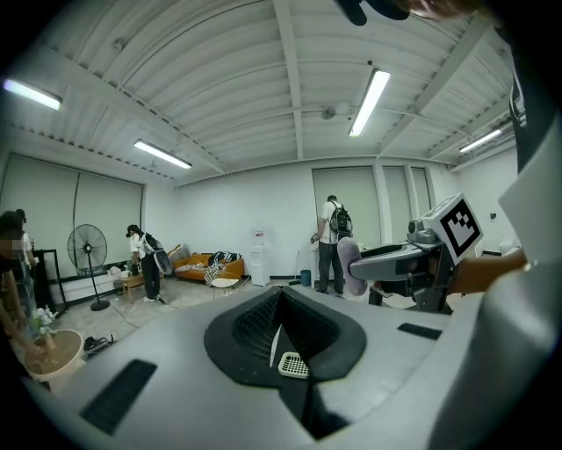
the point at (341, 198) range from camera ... 2.977 m
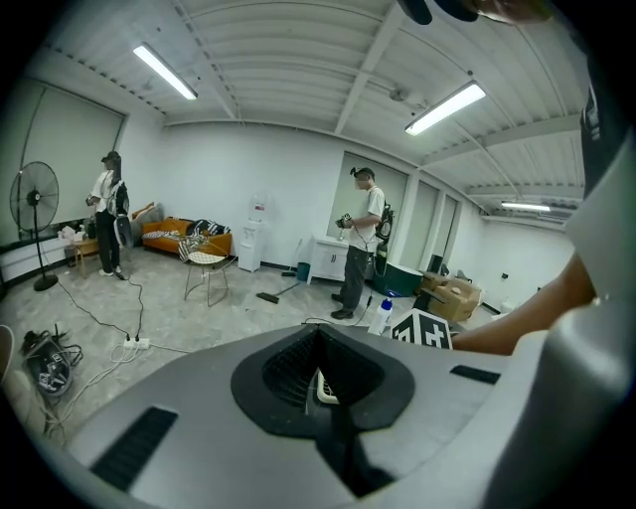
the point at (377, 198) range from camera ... 1.503 m
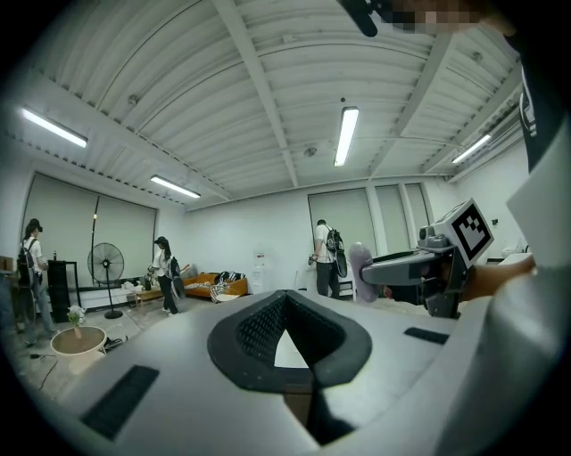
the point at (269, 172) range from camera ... 2.937 m
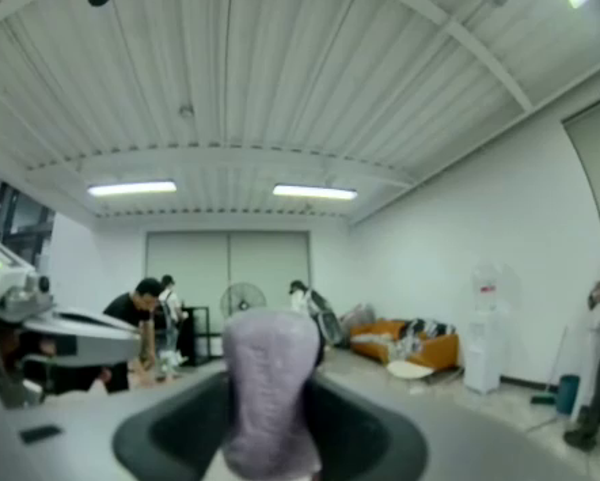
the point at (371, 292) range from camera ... 4.210 m
